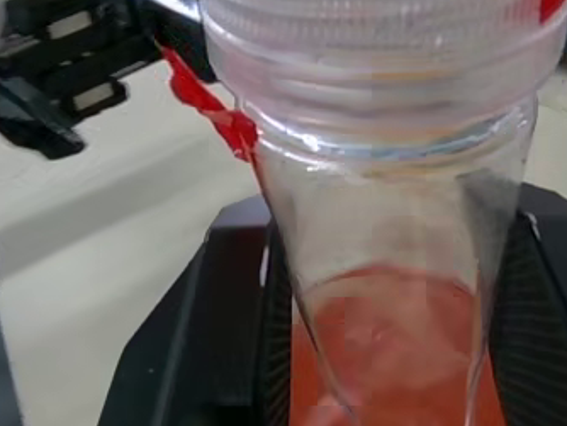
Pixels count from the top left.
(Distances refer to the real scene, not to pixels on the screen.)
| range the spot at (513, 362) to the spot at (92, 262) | 39 cm |
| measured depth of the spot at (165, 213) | 47 cm |
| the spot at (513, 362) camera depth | 8 cm |
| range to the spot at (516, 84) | 6 cm |
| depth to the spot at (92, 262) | 44 cm |
